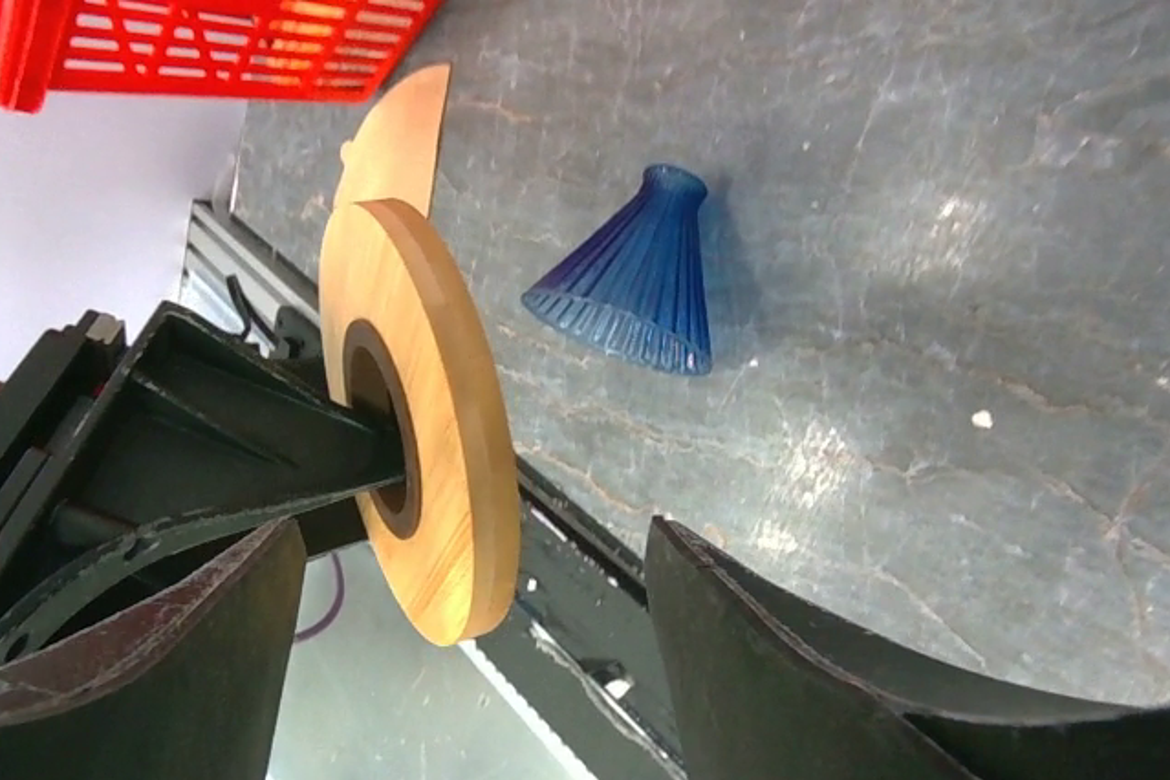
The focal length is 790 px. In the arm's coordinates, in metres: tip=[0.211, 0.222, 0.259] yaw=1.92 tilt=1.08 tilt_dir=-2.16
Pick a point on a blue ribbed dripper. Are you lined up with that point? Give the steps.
Blue ribbed dripper: pixel (634, 282)
Spot straight below the gripper: (931, 440)
Error right in the picture ≈ -0.102 m
Error up in the picture ≈ 0.067 m
Picture right, in the arm's axes = (cos(yaw), sin(yaw)) = (cos(1.92), sin(1.92)) = (-0.342, 0.940)
Picture up, in the arm's axes = (-sin(yaw), cos(yaw)) = (-0.940, -0.342)
Move = error right * picture right + error up * picture up = -0.102 * (-0.342, 0.940) + 0.067 * (-0.940, -0.342) = (-0.028, -0.119) m
Goal = tip + move = (0.211, 0.222) + (-0.028, -0.119) = (0.183, 0.103) m
Distance to move = sqrt((-0.028)^2 + (-0.119)^2) = 0.122 m
Lined up (within 0.02 m)? 0.122 >= 0.02, so no
